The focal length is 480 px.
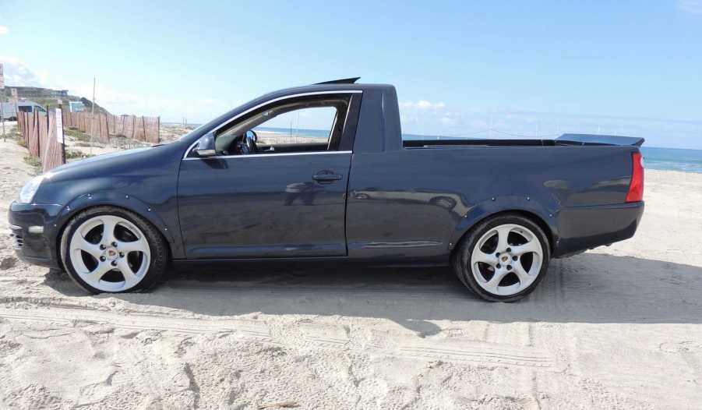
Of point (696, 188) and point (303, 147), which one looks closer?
point (303, 147)

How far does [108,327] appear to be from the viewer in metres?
3.12

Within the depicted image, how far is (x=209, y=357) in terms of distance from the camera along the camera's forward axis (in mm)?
2775

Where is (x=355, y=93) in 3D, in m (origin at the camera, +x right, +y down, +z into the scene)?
(0.04, -0.89, 3.86)

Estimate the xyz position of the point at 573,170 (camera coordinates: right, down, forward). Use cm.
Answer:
(175, -27, 380)

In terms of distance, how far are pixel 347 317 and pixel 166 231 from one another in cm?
152

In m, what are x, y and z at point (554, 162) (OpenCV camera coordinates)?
(1.60, -0.33, 3.81)

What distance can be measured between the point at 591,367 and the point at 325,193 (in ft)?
6.84

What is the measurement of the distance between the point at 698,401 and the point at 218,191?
3.24 meters

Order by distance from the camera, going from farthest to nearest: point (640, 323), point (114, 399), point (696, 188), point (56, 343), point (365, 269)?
point (696, 188) > point (365, 269) > point (640, 323) > point (56, 343) > point (114, 399)

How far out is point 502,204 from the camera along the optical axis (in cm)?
373

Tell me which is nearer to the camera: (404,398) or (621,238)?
(404,398)

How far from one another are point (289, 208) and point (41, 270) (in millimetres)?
2381

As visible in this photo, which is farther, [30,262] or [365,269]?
[365,269]

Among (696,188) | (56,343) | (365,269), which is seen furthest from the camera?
(696,188)

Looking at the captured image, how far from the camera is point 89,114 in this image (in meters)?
32.7

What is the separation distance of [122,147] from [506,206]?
21517 mm

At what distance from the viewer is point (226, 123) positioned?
12.3ft

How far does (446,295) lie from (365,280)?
734 millimetres

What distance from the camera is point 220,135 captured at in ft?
12.4

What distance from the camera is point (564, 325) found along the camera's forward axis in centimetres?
345

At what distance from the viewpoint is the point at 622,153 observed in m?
3.86

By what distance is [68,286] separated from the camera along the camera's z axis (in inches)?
155
